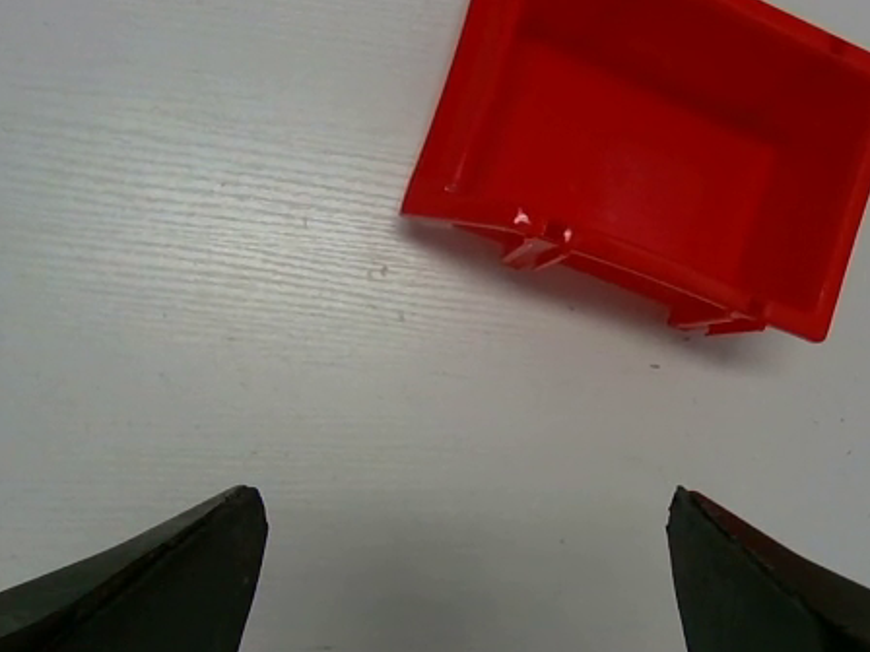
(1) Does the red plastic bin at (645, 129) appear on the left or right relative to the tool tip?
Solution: Right
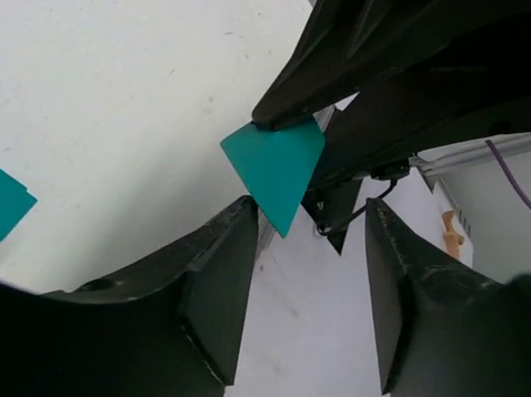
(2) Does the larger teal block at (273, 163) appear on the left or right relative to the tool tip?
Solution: Left
